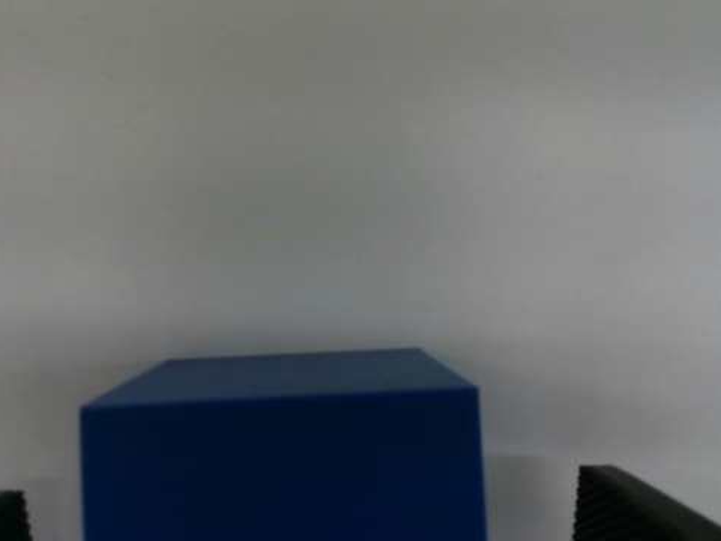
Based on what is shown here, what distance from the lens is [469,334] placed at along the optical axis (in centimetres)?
14.1

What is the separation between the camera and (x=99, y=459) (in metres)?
0.104

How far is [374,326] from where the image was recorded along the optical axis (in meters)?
0.140

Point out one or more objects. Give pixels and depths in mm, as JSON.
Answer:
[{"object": "blue cube", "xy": [284, 448], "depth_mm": 105}]

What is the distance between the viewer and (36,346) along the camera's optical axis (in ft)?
0.452

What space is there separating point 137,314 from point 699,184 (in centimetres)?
11.7

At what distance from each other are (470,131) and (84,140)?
0.078 m

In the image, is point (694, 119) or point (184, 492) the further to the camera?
point (694, 119)

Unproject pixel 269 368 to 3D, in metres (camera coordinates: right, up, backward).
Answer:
(-0.017, -0.018, -0.126)

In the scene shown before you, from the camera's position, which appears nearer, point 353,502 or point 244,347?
point 353,502

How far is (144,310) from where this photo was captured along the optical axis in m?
0.138

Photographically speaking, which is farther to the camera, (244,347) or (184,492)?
(244,347)

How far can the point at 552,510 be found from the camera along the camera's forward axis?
14.4 centimetres

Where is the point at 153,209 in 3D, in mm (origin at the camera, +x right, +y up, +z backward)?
(-42, 12, -136)

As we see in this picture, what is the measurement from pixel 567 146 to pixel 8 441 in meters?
0.130

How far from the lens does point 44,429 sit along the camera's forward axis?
13.9 centimetres

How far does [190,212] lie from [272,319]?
1.08 inches

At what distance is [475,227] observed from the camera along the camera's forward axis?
140 mm
